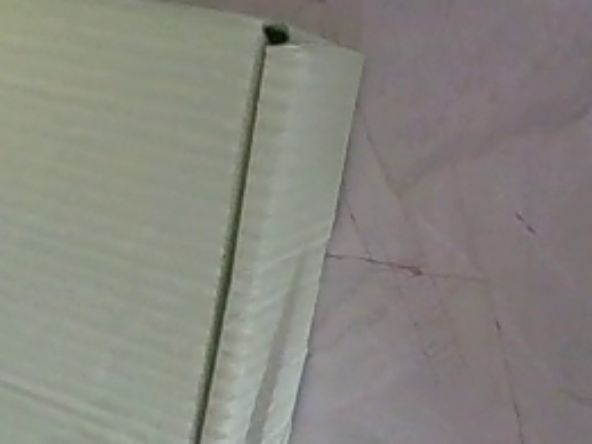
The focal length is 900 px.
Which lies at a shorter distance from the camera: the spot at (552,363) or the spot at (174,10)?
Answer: The spot at (174,10).
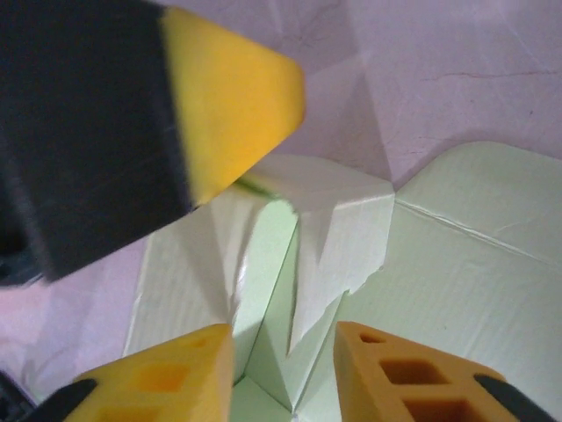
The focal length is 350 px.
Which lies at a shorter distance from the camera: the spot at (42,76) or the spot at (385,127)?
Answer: The spot at (42,76).
